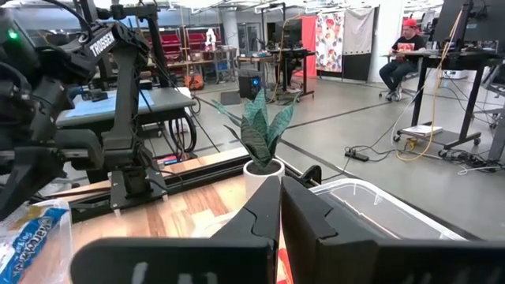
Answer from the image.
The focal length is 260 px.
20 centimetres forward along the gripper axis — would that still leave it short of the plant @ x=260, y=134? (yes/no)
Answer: yes
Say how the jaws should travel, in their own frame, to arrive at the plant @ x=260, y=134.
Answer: left by 0.3 centimetres / down by 11.8 centimetres / forward by 42.3 centimetres
